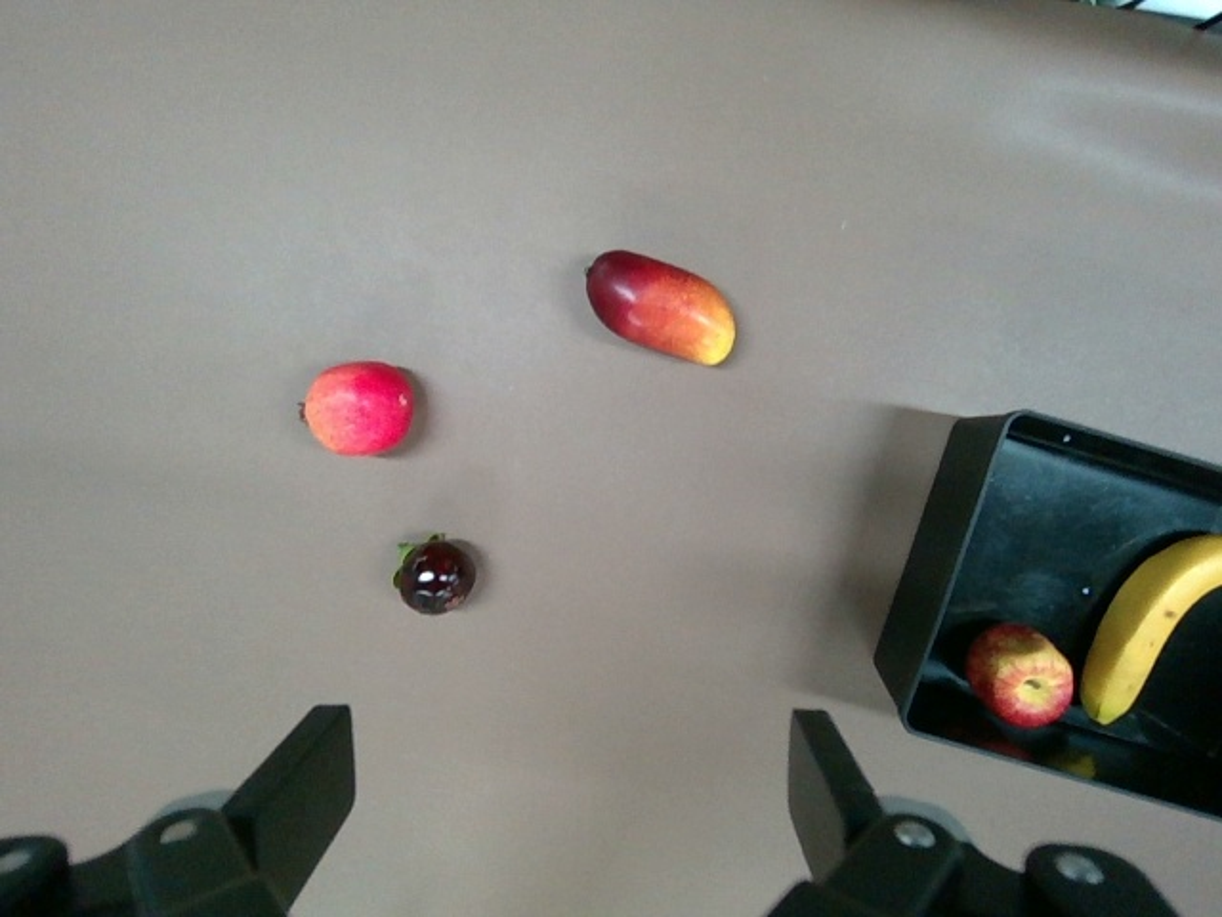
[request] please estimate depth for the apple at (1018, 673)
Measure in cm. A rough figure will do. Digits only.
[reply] 55
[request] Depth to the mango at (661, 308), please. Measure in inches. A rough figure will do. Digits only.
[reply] 21
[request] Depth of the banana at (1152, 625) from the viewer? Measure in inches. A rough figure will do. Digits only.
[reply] 22
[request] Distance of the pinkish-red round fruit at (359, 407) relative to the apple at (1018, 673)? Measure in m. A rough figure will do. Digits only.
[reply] 0.53
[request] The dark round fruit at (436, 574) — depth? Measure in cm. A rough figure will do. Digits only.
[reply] 58
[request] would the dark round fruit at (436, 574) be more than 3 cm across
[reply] yep
